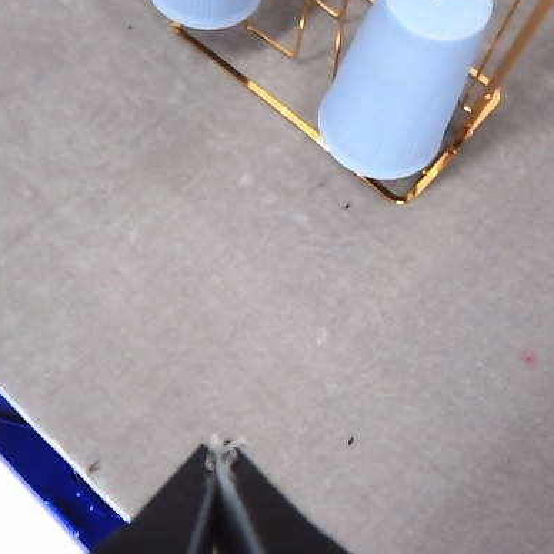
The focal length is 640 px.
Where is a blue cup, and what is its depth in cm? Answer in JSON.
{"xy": [389, 104], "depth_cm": 36.3}
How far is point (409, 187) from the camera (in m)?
0.461
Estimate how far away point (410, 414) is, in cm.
41.5
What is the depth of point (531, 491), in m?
0.404
